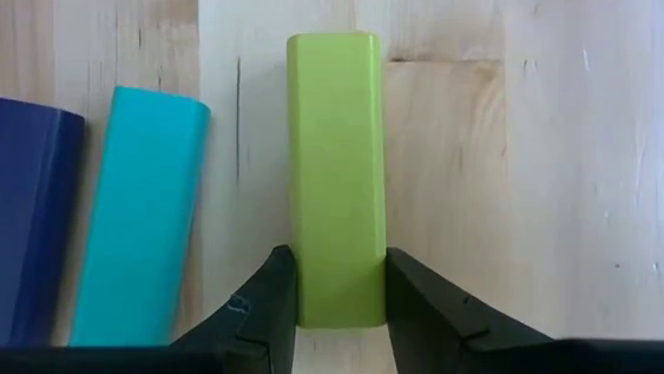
Of the yellow-green block at pixel (x=333, y=59) or the adjacent cyan block at pixel (x=148, y=185), which would a left-moving sweep hit last?
the adjacent cyan block
Scanning the photo bottom row first and moving up, which gets encountered earlier, the adjacent cyan block at pixel (x=148, y=185) or the yellow-green block at pixel (x=333, y=59)?
the adjacent cyan block
If the yellow-green block at pixel (x=333, y=59) is nudged a bit to the left in the camera view, does the horizontal gap between it and the adjacent cyan block at pixel (x=148, y=185) shrink?
yes
